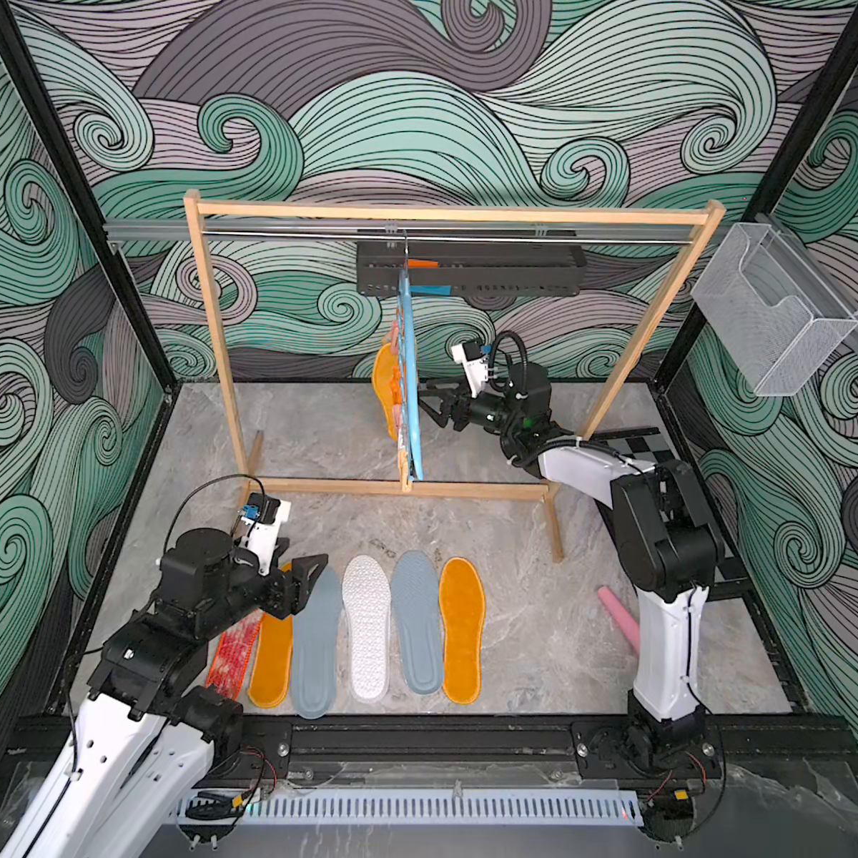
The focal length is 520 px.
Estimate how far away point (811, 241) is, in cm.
84.5
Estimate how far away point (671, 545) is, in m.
0.558
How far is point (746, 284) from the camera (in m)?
0.842
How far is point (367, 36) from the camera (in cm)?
74.9
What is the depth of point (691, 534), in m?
0.565
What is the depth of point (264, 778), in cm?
71.9
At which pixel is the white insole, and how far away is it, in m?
(367, 595), 0.897 m
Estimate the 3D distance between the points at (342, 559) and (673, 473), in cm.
58.1
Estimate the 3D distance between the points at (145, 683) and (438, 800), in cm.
46.9
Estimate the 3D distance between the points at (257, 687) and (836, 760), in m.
0.850
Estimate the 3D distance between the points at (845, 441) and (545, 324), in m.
0.570
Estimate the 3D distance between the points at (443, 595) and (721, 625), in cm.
46.6
